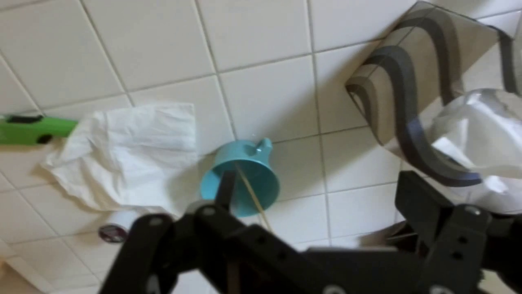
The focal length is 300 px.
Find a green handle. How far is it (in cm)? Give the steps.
Location: (24, 131)
Edges: (38, 114), (38, 144)
Size in the image = 144 − 114 = 30 px
Real size ≈ 3.7 cm
Distance from the camera = focal length × real size / size in the image = 300 × 3.7 / 30 = 37.0 cm
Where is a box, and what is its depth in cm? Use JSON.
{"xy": [428, 77], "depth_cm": 24.6}
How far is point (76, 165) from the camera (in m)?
0.398
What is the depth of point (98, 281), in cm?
58.3
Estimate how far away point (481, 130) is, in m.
0.217
